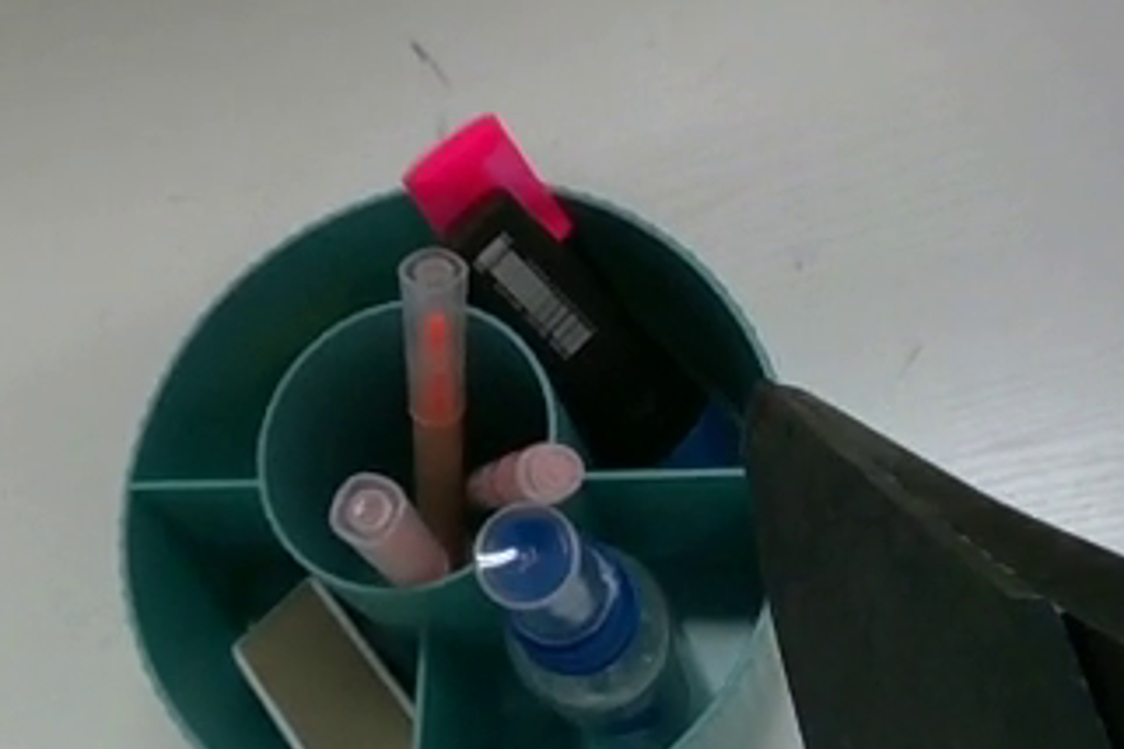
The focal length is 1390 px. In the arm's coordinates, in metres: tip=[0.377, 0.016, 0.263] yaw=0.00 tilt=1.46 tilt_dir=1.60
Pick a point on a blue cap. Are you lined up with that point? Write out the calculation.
Blue cap: at (565, 589)
Spot straight below the gripper: (590, 729)
Error right in the image ≈ 0.007 m
Error up in the image ≈ 0.009 m
Image right, in the arm's axes = (cos(yaw), sin(yaw)) = (cos(0.00), sin(0.00)) = (1.000, 0.000)
Image up, in the arm's axes = (-sin(yaw), cos(yaw)) = (0.000, 1.000)
Move = error right × image right + error up × image up = 0.007 × (1.000, 0.000) + 0.009 × (0.000, 1.000) = (0.007, 0.009) m
New position = tip + move = (0.377, 0.016) + (0.007, 0.009) = (0.384, 0.025) m
Length of the move = √(0.007² + 0.009²) = 0.011 m
Lined up (within 0.02 m)? 0.011 < 0.02, so yes
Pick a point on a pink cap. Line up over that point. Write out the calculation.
Pink cap: at (477, 166)
Spot straight below the gripper: (590, 729)
Error right in the image ≈ -0.010 m
Error up in the image ≈ 0.115 m
Image right, in the arm's axes = (cos(yaw), sin(yaw)) = (cos(0.00), sin(0.00)) = (1.000, 0.000)
Image up, in the arm's axes = (-sin(yaw), cos(yaw)) = (0.000, 1.000)
Move = error right × image right + error up × image up = -0.010 × (1.000, 0.000) + 0.115 × (0.000, 1.000) = (-0.010, 0.115) m
New position = tip + move = (0.377, 0.016) + (-0.010, 0.115) = (0.367, 0.131) m
Length of the move = √((-0.010)² + 0.115²) = 0.115 m
Lined up before the move (within 0.02 m)? 0.115 ≥ 0.02, so no
